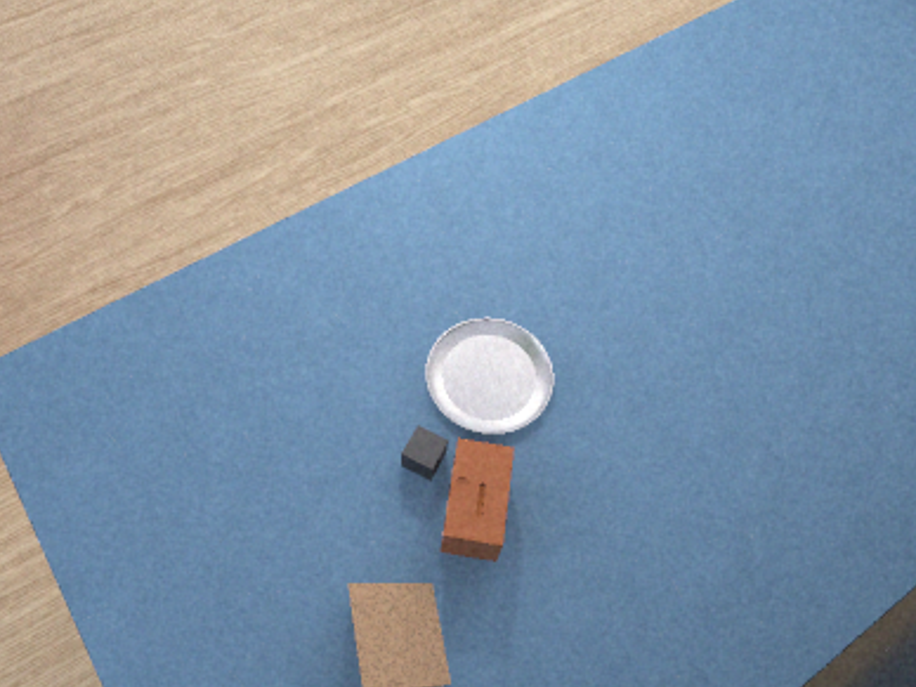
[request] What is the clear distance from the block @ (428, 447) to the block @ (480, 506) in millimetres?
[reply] 12 mm
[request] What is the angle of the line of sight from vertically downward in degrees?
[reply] 28°
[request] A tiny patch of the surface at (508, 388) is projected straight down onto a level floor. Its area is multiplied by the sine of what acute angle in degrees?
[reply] 90°
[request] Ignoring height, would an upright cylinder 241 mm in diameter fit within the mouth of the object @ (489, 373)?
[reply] No
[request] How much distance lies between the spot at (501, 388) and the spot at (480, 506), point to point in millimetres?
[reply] 186 mm
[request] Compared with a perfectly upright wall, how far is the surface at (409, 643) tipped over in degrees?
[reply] 51°
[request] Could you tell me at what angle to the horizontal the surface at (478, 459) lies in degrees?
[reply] 0°
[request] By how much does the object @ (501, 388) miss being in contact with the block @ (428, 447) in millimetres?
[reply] 36 mm
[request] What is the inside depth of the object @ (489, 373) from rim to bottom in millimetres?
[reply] 9 mm
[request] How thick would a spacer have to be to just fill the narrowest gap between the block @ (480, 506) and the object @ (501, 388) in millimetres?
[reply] 35 mm
